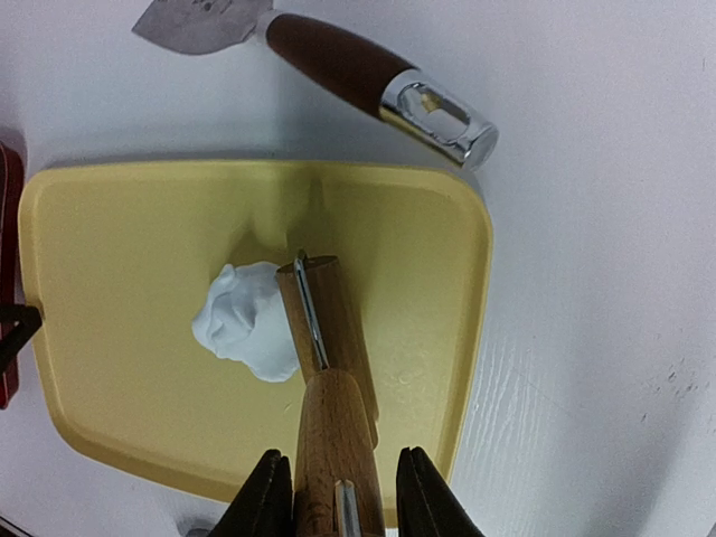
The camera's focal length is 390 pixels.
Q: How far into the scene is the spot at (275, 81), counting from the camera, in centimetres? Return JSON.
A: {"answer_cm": 18.6}
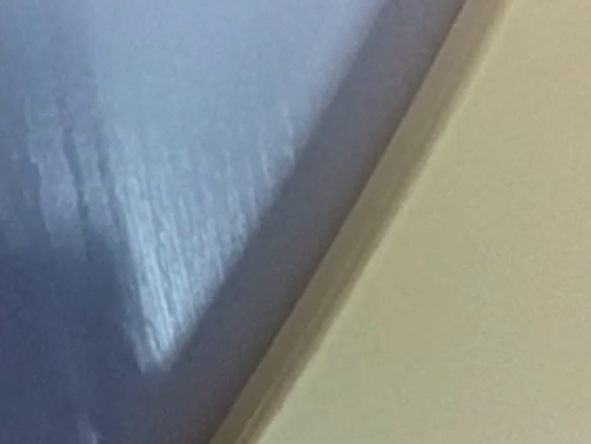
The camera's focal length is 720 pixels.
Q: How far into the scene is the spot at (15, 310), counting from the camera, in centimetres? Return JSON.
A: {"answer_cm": 8.2}
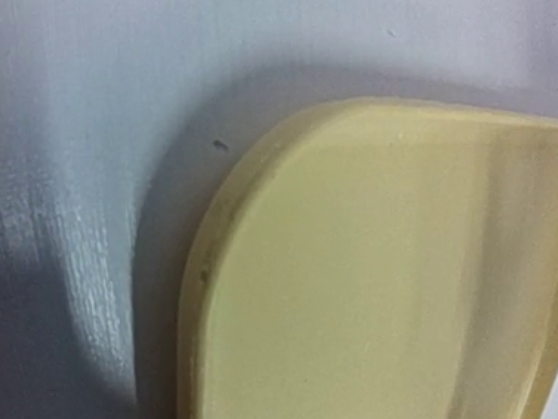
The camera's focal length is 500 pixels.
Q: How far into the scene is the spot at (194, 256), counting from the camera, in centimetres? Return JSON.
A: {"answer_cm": 8.1}
